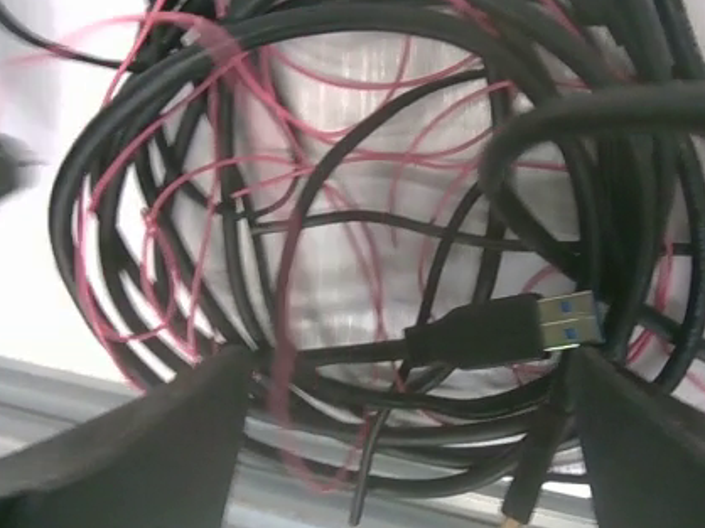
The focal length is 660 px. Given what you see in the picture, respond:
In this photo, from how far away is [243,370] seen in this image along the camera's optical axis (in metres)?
0.15

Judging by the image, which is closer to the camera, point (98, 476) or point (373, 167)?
point (98, 476)

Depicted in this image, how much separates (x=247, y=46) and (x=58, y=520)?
0.400 feet

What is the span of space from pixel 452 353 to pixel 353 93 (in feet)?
0.24

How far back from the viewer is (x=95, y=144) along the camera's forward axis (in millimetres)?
175

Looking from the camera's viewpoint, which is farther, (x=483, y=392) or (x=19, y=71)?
(x=19, y=71)

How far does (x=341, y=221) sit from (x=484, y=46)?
0.07 m

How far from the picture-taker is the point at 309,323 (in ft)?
0.67

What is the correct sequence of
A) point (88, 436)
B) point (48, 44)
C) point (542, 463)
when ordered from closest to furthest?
point (88, 436)
point (542, 463)
point (48, 44)

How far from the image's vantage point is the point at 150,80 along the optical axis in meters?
0.17

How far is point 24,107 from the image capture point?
0.737 ft

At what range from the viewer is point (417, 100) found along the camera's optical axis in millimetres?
169

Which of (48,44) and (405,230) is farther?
(48,44)

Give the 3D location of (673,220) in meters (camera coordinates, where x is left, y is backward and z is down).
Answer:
(-0.076, -0.150, -0.010)

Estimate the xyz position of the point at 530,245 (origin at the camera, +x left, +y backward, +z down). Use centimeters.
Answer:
(-4.3, -15.6, -0.4)

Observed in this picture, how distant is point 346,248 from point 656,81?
9.3 centimetres

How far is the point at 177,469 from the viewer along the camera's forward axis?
0.11 m

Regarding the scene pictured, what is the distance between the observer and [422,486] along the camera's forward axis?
0.19 metres

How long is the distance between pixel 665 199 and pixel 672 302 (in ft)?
0.10

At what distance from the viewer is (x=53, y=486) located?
7.4 centimetres

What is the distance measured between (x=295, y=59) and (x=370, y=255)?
57mm

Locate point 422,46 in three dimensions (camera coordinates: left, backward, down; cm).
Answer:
(-1.8, -16.7, -5.5)

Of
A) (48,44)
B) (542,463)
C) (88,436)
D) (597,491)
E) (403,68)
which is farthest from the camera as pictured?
(48,44)
